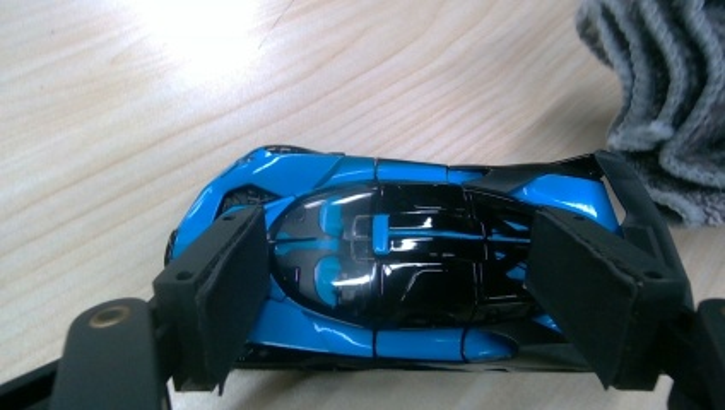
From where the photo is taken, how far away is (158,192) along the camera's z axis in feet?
0.442

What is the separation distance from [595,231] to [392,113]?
0.345 ft

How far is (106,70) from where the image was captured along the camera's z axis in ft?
0.509

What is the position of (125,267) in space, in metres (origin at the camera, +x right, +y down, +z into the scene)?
(-0.078, 0.021, 0.122)

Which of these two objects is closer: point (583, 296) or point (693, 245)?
point (583, 296)

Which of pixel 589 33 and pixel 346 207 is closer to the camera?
pixel 346 207

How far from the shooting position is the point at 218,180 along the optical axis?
4.10 inches

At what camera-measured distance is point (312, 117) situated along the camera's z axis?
15.7 cm

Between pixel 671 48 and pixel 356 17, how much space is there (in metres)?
0.132

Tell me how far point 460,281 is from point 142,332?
0.065 m

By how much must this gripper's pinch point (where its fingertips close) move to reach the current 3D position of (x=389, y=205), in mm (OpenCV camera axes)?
(-3, -7, -17)

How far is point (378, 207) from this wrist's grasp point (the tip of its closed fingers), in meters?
0.019

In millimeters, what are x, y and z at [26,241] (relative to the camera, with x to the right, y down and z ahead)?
(-111, 12, 122)

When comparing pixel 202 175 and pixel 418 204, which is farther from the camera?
pixel 202 175

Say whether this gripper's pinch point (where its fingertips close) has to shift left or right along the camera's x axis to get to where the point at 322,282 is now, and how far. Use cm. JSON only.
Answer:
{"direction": "left", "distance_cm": 1.9}

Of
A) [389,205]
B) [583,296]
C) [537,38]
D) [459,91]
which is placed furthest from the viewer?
[537,38]

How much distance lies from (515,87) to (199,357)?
0.579ft

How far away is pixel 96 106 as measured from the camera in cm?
14.7

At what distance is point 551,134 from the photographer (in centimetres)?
17.0

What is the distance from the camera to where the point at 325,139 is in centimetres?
15.3

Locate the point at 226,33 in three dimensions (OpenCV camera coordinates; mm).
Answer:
(-64, -81, 173)

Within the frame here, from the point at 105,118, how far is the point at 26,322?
7.7 centimetres

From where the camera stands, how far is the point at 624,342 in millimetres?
62

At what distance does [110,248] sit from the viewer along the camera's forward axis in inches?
4.88

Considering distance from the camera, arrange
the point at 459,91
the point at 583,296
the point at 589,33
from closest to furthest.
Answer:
the point at 583,296
the point at 589,33
the point at 459,91

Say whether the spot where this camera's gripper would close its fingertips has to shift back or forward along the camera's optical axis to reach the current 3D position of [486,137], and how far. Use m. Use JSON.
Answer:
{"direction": "forward", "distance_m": 0.051}

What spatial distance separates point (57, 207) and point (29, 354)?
4.8 cm
